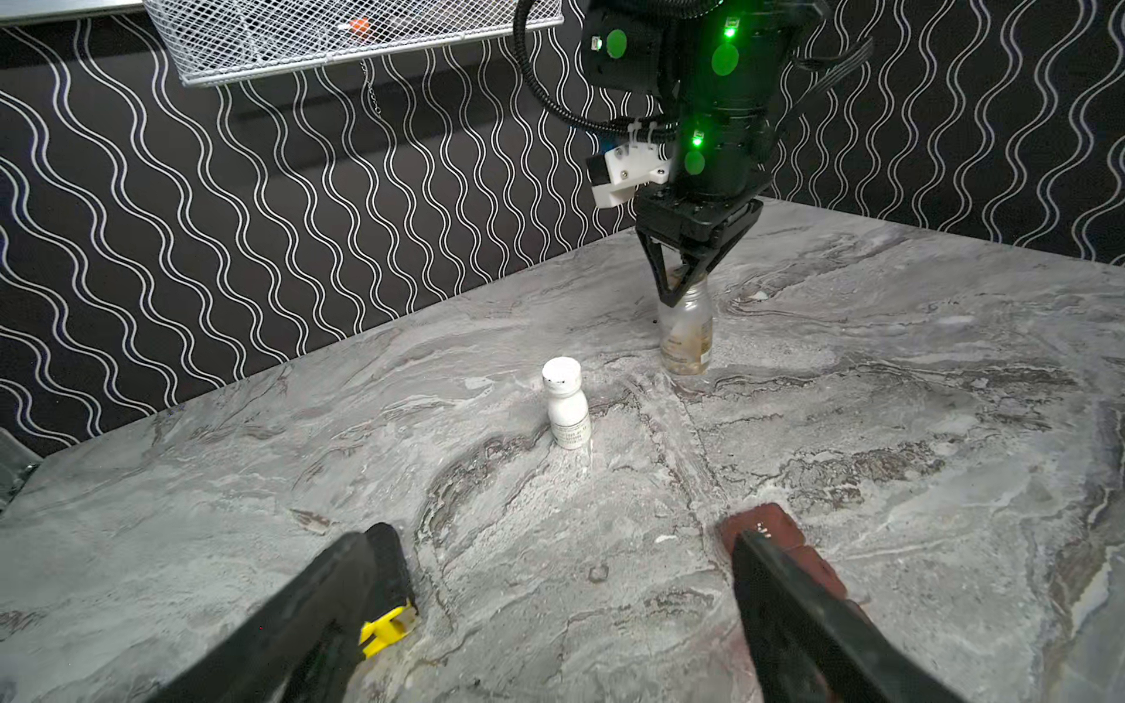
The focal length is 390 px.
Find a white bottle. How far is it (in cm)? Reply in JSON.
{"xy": [568, 411], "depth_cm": 32.1}
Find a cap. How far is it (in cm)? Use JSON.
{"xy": [560, 369], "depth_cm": 31.6}
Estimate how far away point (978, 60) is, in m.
0.490
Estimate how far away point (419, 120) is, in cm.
56.0
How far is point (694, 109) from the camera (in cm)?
25.8
